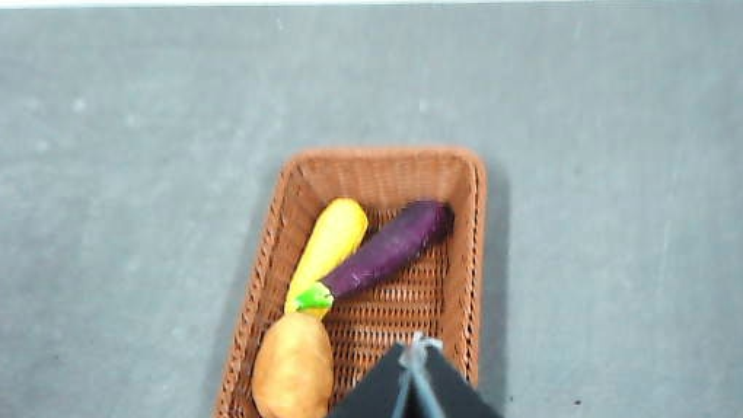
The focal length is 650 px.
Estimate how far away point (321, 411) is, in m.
0.493
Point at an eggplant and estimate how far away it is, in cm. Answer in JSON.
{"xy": [426, 220], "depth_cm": 57.9}
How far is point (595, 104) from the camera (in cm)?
70.4
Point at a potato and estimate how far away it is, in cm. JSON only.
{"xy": [293, 370], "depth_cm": 48.1}
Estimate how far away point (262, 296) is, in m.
0.533
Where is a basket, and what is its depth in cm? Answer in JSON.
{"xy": [431, 297], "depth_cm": 57.4}
